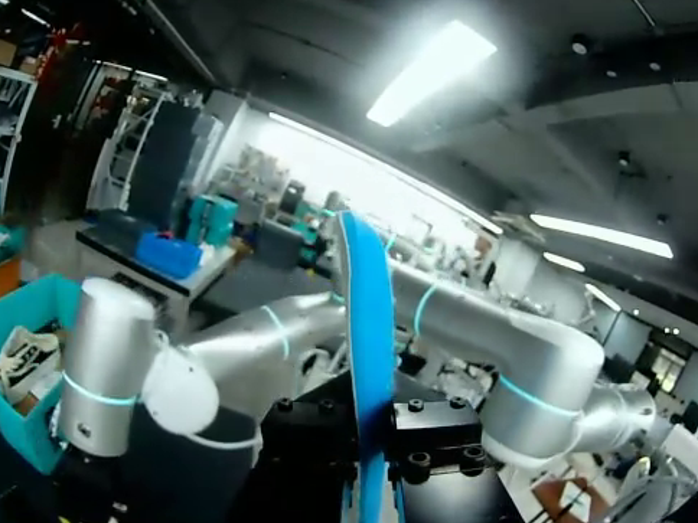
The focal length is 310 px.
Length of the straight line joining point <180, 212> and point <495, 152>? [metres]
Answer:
3.833
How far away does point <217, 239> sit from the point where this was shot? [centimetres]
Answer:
191.9
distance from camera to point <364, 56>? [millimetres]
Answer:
3061
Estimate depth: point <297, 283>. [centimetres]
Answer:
216.3
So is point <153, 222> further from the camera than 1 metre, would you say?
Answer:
yes
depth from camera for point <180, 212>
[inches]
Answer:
66.6
